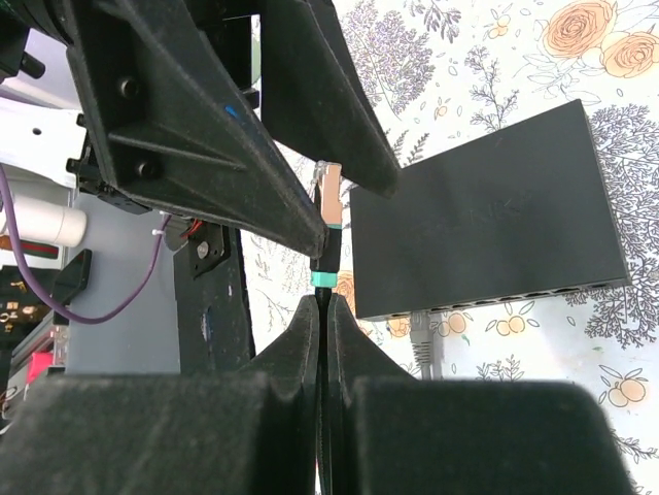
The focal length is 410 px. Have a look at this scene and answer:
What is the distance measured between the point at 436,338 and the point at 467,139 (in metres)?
0.14

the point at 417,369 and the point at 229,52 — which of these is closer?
the point at 229,52

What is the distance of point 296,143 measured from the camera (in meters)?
0.18

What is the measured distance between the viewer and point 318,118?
0.17m

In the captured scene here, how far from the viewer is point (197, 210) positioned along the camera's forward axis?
0.474 ft

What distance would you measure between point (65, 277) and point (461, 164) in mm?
786

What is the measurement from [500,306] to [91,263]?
73.1cm

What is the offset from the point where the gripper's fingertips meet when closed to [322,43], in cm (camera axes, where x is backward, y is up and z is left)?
(0.0, 9.6, 0.1)

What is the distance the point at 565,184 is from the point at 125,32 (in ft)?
0.69

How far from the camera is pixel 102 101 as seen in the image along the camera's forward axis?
12.5cm

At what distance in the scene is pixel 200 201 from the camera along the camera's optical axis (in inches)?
5.79

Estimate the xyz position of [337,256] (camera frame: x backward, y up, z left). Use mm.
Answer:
(-141, -1, -3)

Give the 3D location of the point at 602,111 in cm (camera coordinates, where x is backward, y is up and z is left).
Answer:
(-22.9, 8.0, -15.6)

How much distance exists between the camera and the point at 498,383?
34mm

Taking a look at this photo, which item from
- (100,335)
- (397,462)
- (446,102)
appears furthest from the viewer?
(100,335)

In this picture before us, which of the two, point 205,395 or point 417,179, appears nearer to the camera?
point 205,395

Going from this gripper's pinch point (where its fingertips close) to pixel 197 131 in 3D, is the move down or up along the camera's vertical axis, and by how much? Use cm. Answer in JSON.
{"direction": "up", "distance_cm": 5.8}

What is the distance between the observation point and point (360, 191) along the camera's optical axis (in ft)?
1.00

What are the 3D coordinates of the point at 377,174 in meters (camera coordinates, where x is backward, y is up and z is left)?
(-0.163, 0.031, -0.019)

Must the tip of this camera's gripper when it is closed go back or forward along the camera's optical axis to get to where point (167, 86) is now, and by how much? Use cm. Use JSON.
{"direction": "back", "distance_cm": 2.3}

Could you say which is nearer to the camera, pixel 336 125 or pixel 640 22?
pixel 336 125

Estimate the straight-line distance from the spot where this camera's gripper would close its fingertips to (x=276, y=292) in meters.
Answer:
0.24

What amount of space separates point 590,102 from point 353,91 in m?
0.17

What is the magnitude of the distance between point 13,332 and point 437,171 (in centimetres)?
172.0

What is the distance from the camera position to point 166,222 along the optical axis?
55.7 centimetres

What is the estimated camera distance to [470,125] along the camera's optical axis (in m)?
0.28

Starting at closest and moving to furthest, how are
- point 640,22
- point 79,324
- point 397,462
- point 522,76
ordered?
point 397,462 → point 640,22 → point 522,76 → point 79,324
